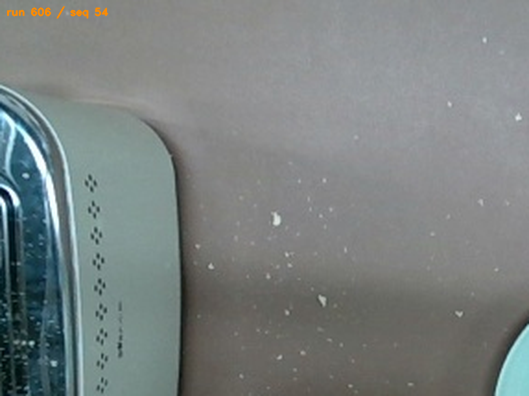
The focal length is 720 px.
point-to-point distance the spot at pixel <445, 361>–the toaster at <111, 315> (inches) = 9
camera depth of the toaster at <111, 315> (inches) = 16
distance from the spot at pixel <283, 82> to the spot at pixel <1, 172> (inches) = 9
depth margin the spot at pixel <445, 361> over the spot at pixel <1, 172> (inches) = 6
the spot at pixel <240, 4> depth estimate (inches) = 20
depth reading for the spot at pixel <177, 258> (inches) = 20
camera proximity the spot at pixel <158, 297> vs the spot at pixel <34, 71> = spot at pixel <158, 297>
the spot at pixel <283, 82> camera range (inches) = 20
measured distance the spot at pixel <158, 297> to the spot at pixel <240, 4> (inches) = 8
